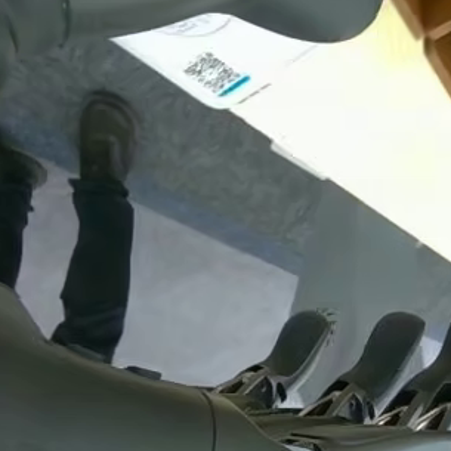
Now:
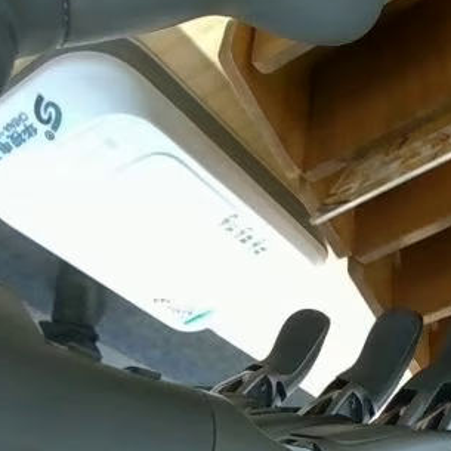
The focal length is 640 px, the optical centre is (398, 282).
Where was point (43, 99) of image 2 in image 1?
out of view
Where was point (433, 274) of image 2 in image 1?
out of view
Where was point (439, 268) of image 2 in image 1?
out of view
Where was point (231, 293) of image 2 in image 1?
[259, 60]
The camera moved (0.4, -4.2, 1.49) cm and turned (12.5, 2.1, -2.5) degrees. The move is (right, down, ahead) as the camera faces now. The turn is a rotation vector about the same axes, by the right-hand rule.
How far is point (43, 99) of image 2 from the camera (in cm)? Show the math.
In image 1: out of view, so can't triangulate
Depth by eye ~ 19.9 cm
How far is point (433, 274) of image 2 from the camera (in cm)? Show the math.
In image 1: out of view, so can't triangulate
Depth by eye ~ 18.3 cm
